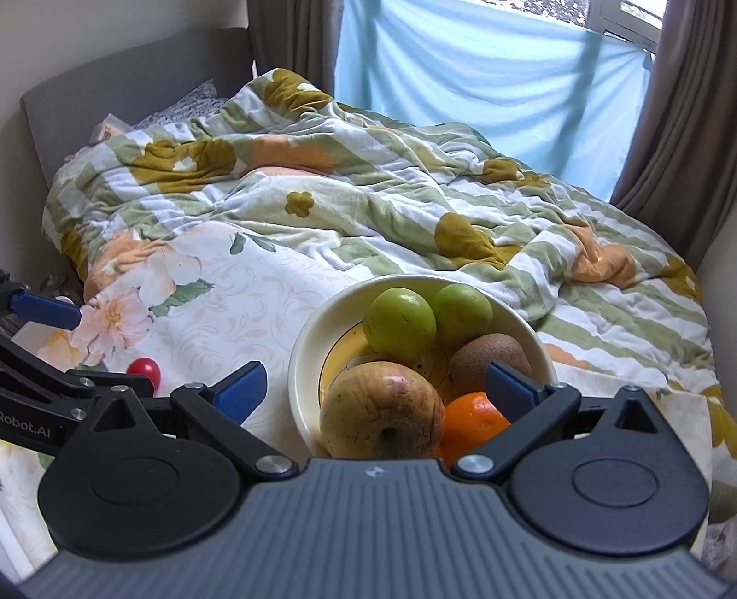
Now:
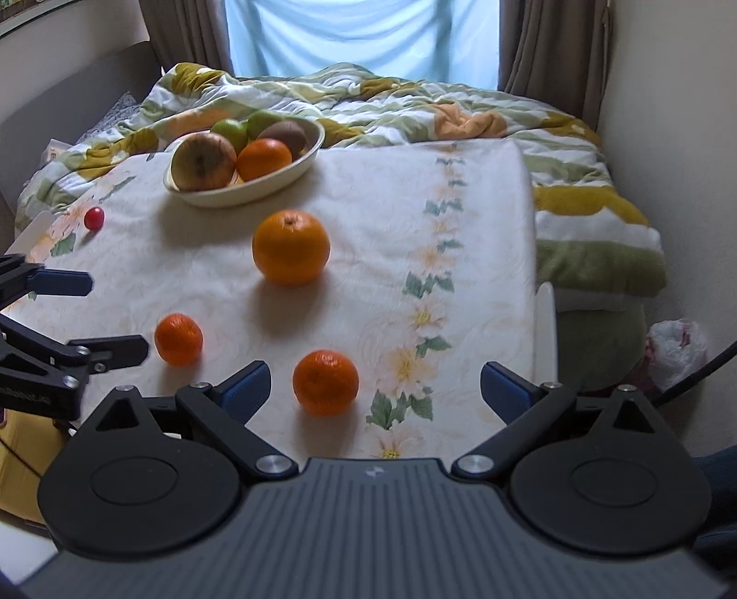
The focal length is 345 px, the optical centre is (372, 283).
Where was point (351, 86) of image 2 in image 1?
[474, 162]
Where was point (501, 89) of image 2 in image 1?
[615, 202]
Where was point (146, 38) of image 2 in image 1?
[245, 23]
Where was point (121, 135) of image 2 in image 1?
[192, 136]
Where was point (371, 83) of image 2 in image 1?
[495, 164]
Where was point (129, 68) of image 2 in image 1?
[218, 53]
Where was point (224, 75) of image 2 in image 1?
[331, 102]
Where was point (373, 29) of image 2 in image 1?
[500, 93]
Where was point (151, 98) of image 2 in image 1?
[236, 100]
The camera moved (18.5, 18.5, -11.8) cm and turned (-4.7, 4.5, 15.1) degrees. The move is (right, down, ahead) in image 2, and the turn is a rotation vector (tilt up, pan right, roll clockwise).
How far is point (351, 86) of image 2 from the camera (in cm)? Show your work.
Same point in image 1: (474, 162)
Lens distortion: too large to triangulate
Estimated depth ≈ 103.6 cm
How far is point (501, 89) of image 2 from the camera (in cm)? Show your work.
Same point in image 1: (615, 202)
Lens distortion: too large to triangulate
Estimated depth ≈ 119.0 cm
